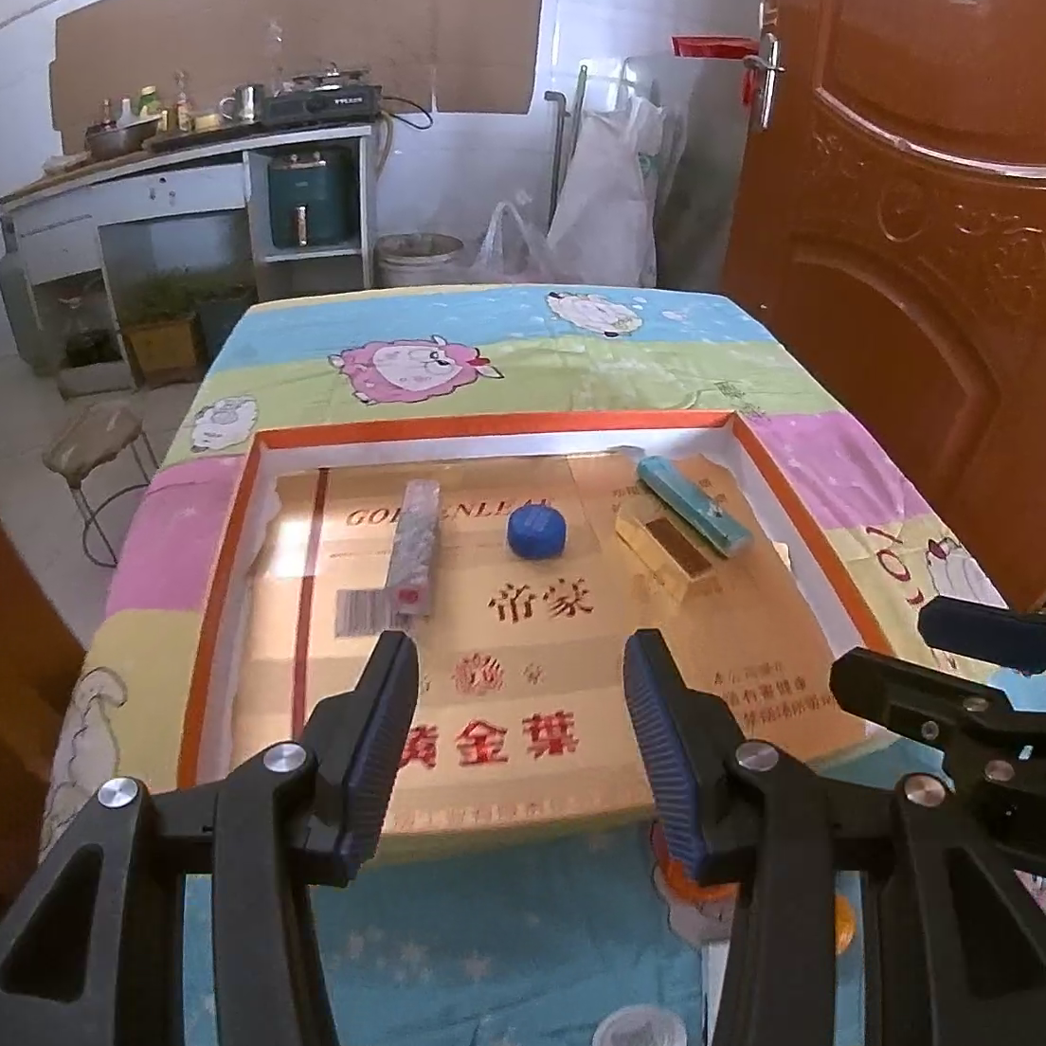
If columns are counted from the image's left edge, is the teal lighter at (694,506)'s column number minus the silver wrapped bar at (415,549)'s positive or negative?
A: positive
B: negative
A

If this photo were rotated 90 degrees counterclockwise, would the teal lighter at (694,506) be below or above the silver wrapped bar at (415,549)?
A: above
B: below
A

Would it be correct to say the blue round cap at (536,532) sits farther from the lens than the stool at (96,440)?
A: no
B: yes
A

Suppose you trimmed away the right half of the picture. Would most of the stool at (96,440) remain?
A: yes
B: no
A

